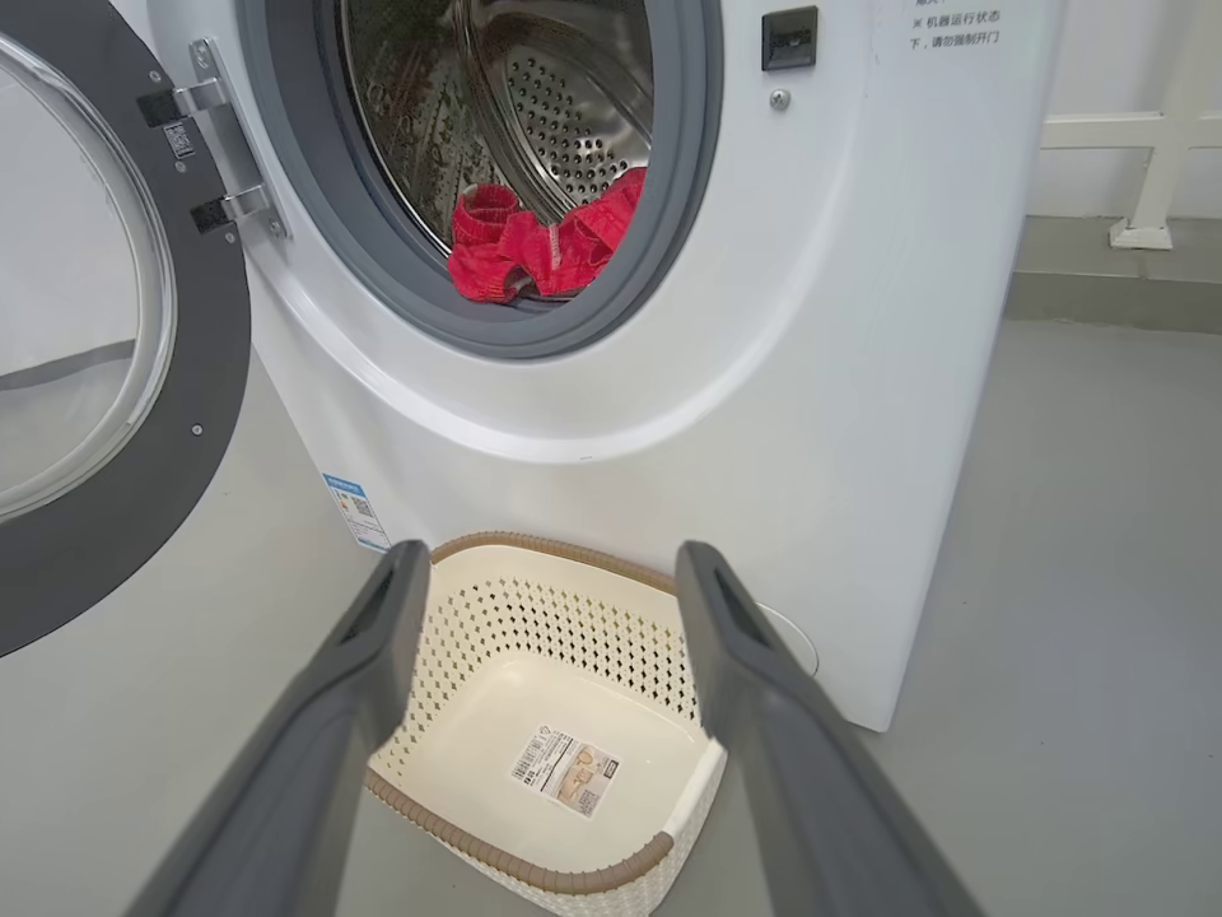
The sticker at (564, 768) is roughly 4.9 centimetres across.
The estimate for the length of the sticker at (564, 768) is 7.4 centimetres.
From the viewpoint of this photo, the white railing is 76.6 centimetres away.
